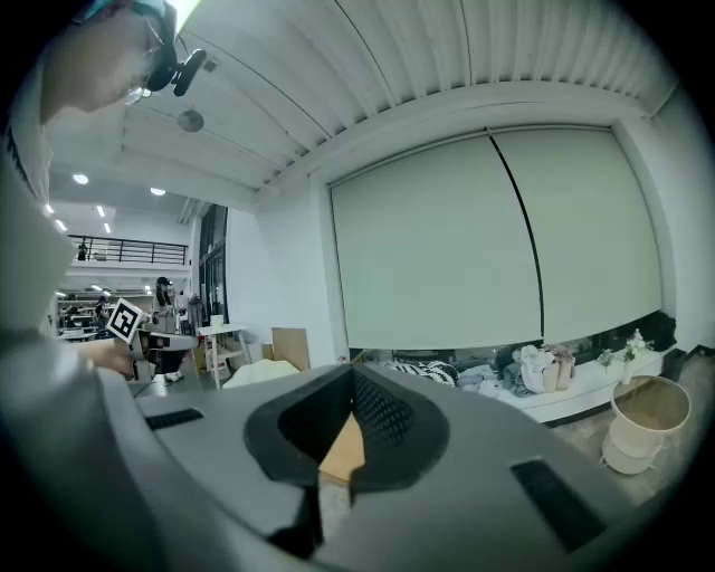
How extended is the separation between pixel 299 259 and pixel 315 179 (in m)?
0.921

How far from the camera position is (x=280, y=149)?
1.460m

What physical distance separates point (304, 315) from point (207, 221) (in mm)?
5628

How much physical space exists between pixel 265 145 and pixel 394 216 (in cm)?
156.9

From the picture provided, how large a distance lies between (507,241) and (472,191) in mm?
512

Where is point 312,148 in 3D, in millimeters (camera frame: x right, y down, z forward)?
(-490, -1484, 1540)

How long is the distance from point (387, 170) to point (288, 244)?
135.2cm

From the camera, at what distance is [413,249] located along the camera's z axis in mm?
1420

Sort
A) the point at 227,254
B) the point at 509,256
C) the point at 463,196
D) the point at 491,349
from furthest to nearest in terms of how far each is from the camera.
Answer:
1. the point at 227,254
2. the point at 491,349
3. the point at 463,196
4. the point at 509,256

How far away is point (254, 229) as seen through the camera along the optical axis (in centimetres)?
228.7

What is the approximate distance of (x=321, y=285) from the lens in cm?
163.9

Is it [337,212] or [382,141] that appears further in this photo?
[337,212]

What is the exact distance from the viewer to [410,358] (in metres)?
2.058

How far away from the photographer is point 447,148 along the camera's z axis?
122.1cm

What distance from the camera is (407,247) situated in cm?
144.7

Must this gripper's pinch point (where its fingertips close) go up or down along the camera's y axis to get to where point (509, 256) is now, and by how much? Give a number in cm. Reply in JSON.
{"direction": "up", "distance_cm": 25.6}

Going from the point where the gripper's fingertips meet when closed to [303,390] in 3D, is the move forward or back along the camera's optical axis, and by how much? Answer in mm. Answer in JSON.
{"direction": "back", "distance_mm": 34}

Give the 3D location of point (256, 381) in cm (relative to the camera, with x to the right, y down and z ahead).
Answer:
(-113.4, 112.7, 157.8)

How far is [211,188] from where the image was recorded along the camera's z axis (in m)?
1.559

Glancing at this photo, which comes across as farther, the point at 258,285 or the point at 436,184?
the point at 258,285

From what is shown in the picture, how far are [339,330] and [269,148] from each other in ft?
6.867

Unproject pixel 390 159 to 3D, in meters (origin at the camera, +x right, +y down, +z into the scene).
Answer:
(0.342, -1.246, 1.466)

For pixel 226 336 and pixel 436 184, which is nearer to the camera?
pixel 436 184

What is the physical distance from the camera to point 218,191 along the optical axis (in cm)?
164.5

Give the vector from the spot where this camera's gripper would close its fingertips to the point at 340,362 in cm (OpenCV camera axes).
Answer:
(-15.9, 75.8, 148.8)

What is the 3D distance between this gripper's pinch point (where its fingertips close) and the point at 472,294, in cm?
144.0

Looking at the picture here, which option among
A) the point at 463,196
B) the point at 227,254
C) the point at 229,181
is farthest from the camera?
the point at 227,254
